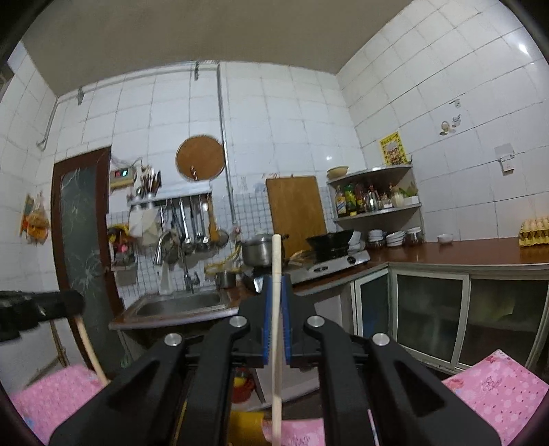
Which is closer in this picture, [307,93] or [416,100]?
[416,100]

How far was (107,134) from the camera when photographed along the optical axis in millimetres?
1158

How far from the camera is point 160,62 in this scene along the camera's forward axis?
4.151 feet

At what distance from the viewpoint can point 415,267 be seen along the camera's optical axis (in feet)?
3.07

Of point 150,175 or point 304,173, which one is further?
point 304,173

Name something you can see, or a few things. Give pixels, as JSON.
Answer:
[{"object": "long pale wooden stick", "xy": [276, 343]}]

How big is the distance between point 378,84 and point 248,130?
1.30 metres

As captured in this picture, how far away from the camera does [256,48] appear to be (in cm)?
141.5

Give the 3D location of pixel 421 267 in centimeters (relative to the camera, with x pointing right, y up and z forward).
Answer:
(76.2, -21.7, 89.0)

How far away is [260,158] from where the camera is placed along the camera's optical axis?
154.8cm

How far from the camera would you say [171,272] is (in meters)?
1.26

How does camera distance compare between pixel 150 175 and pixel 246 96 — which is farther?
pixel 246 96

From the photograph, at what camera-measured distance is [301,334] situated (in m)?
0.08

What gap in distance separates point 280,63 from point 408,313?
239.5cm

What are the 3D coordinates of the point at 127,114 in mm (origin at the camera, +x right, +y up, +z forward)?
(-1189, 893, 1220)

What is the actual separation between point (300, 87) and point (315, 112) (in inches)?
12.23

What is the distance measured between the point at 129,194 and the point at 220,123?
0.85 metres

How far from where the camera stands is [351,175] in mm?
1517
